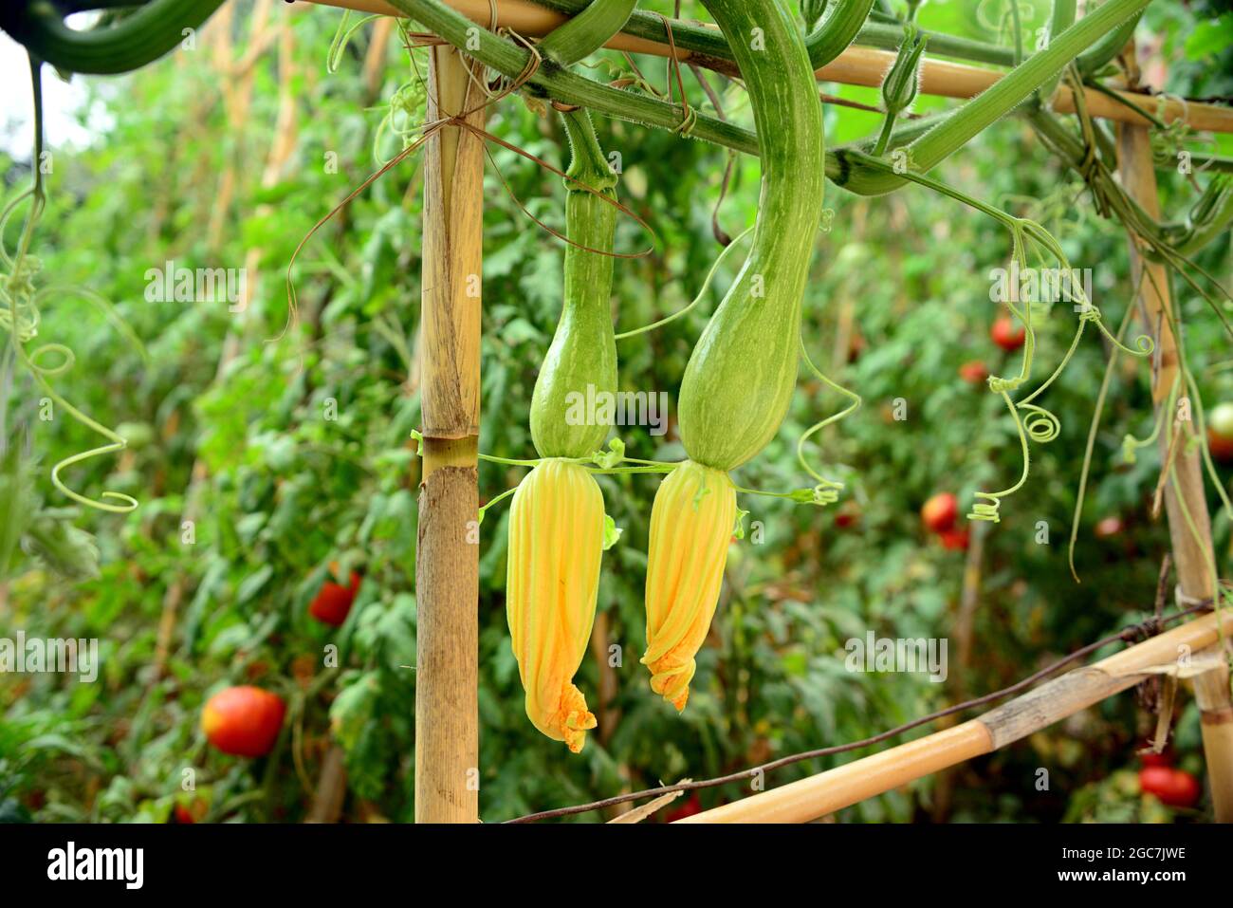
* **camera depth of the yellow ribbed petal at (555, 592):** 0.649 m.
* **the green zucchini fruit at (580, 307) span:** 0.158 m.
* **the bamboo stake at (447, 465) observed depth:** 0.688 m.
